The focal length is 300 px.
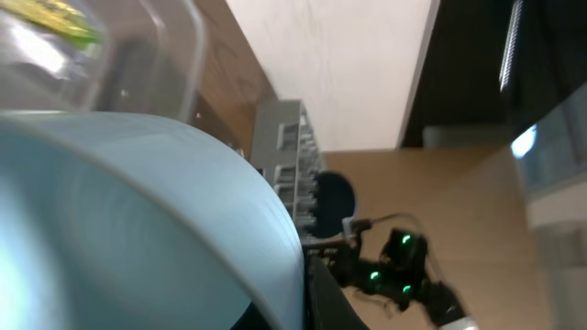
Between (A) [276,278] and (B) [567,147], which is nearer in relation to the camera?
(A) [276,278]

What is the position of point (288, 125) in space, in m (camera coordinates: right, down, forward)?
(-0.016, -0.086, 0.633)

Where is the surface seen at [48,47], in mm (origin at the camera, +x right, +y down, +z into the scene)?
(-152, -73, 181)

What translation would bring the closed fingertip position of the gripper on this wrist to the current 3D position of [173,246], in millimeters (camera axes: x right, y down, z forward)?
(-47, -2, 22)

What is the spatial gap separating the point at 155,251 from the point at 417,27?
62.7 cm

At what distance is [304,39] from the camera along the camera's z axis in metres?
0.613

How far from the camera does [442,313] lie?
1.578ft

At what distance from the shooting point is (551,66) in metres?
1.845

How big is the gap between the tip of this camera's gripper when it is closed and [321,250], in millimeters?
462

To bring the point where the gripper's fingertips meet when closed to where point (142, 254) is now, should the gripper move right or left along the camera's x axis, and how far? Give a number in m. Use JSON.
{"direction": "left", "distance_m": 0.060}

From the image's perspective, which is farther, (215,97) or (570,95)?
(570,95)

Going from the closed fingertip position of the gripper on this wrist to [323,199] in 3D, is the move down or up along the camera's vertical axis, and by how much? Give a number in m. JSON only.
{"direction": "down", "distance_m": 0.067}

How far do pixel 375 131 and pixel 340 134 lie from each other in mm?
120

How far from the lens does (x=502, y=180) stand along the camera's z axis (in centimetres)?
103.2

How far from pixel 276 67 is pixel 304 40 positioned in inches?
4.32

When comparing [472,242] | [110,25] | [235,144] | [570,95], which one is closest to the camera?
[110,25]

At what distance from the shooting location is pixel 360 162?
117.1 centimetres

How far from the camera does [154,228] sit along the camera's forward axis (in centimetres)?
11.7

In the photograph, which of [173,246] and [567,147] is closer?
[173,246]

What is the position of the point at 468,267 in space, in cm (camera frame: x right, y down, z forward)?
(57.4, 33.9, 98.4)

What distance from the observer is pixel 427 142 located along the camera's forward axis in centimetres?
112.9

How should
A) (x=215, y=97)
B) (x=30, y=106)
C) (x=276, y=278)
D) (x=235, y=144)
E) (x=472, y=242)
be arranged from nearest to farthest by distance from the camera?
(x=276, y=278) < (x=30, y=106) < (x=215, y=97) < (x=235, y=144) < (x=472, y=242)

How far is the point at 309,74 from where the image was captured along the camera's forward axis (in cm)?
72.7

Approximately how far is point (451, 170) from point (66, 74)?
113.4cm

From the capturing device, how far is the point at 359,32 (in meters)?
0.592

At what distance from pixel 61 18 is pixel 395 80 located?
697 millimetres

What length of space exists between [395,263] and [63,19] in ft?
1.783
